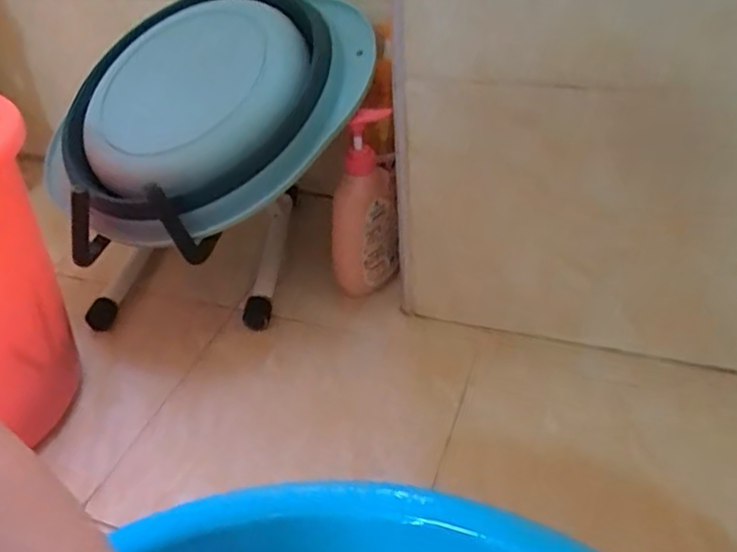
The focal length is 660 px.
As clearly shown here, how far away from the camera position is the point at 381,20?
751 mm

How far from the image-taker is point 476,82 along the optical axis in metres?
0.60

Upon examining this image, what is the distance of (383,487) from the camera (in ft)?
1.30

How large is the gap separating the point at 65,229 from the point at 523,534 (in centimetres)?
70.2

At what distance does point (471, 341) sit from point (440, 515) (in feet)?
1.22

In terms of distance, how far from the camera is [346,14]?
719 mm

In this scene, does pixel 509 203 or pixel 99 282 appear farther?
pixel 99 282

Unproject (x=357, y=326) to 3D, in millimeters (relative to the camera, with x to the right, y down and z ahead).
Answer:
(-13, 58, 774)

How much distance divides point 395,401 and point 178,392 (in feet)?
0.78

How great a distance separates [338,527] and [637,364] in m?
0.42

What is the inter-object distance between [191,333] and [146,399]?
89mm

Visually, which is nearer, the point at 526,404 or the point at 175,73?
the point at 526,404

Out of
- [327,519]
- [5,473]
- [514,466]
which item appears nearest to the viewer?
[5,473]

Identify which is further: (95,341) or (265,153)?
(95,341)

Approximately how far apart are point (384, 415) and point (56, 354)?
0.34 metres

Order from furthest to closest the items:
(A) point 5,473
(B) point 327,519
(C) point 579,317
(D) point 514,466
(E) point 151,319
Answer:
1. (E) point 151,319
2. (C) point 579,317
3. (D) point 514,466
4. (B) point 327,519
5. (A) point 5,473

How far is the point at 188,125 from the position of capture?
74.2 cm

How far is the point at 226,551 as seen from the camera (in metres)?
0.40

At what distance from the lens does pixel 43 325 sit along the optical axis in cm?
63.0

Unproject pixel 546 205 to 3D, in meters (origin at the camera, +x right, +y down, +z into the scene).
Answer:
(0.172, -0.069, 0.652)

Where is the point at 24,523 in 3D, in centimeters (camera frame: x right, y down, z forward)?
(-13.9, 10.0, 26.1)

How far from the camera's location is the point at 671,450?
0.62m

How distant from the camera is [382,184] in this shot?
74.7 cm
